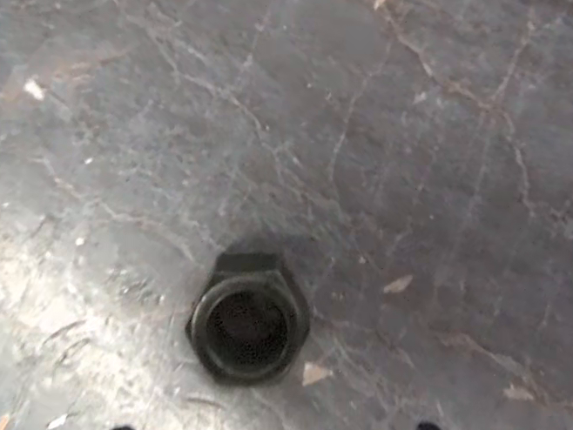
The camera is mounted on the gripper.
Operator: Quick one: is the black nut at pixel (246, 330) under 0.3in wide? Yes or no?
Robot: no
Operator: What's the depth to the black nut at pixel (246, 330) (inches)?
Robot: 4.4
